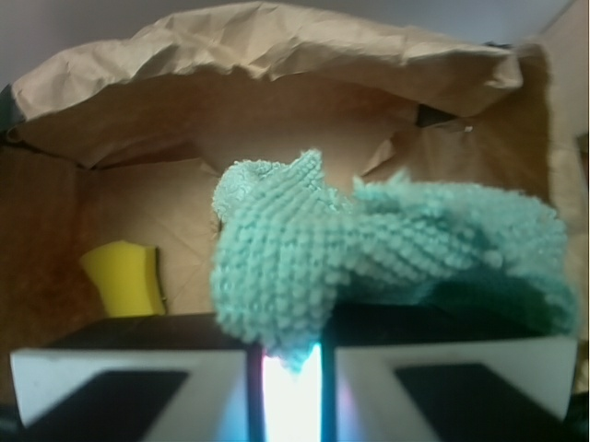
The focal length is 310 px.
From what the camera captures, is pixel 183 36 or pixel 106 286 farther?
pixel 106 286

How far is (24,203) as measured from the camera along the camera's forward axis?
0.165m

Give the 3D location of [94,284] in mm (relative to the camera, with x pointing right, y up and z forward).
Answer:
(-126, -41, 201)

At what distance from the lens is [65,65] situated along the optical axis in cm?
12.2

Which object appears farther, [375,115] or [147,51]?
[375,115]

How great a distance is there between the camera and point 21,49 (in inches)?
9.99

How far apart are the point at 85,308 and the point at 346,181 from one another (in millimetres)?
203

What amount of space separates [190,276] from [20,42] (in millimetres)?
280

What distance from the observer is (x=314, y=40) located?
0.131 m

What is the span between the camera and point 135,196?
0.758 ft

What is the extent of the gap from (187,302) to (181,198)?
0.078 meters

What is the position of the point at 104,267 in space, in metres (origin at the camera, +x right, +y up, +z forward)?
(-0.118, -0.029, 0.200)

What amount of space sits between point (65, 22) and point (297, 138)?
0.810 feet

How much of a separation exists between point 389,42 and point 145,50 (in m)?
0.104

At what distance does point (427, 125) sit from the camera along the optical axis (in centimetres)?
20.3

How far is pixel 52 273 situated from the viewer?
0.189 meters

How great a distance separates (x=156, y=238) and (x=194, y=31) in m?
0.147

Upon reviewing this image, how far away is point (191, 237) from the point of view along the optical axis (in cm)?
22.6

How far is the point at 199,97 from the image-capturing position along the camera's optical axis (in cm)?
18.5

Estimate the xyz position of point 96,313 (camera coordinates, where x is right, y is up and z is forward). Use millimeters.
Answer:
(-123, -59, 198)

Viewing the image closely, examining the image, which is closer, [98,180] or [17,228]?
[17,228]
